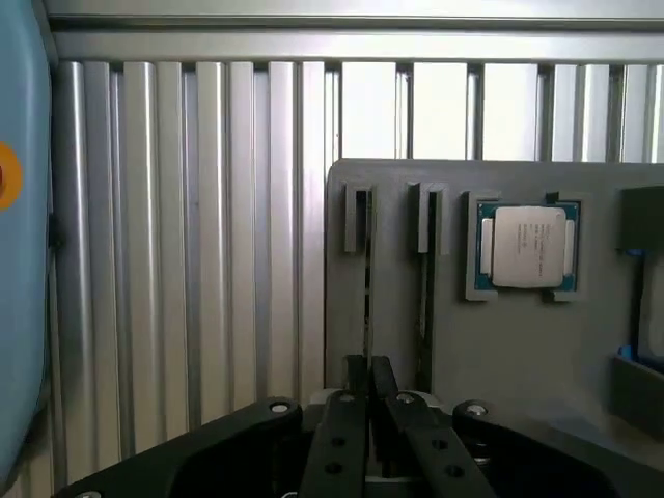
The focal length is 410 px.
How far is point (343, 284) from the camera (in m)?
0.23
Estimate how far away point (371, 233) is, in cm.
20.8
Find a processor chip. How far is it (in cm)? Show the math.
Pixel: (529, 232)
Opposite edges: (527, 288), (529, 206)
Size in pixels = sqrt((529 - 527)^2 + (288 - 206)^2) = 82 px
Physical size: about 4.2 cm
Distance from the camera = focal length * physical size / size in pixels = 410 * 4.2 / 82 = 21.0 cm
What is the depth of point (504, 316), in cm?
22.6
